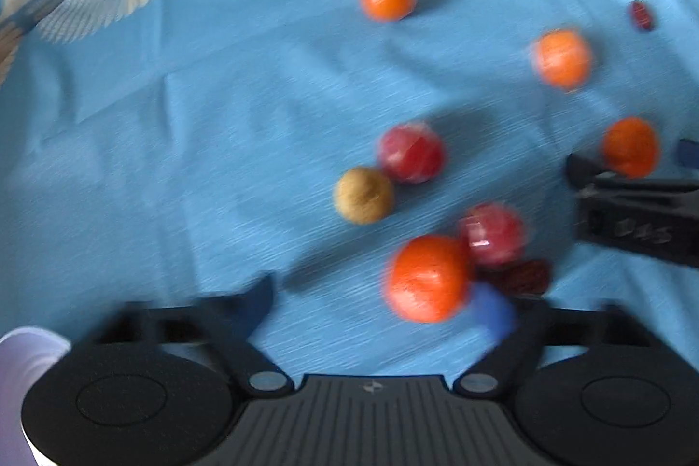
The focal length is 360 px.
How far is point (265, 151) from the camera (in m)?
0.186
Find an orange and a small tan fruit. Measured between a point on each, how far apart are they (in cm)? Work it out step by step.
Orange: at (430, 273), depth ~ 13.6 cm
Small tan fruit: at (363, 190), depth ~ 15.7 cm
Difference in the image plane ~ 4.2 cm
Depth difference = 15.7 - 13.6 = 2.1 cm
Distance = sqrt(difference in the image plane**2 + depth difference**2) = sqrt(4.2**2 + 2.1**2) = 4.7 cm
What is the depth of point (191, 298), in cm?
15.8
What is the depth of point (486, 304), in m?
0.117
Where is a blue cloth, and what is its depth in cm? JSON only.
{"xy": [181, 134], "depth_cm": 19.2}
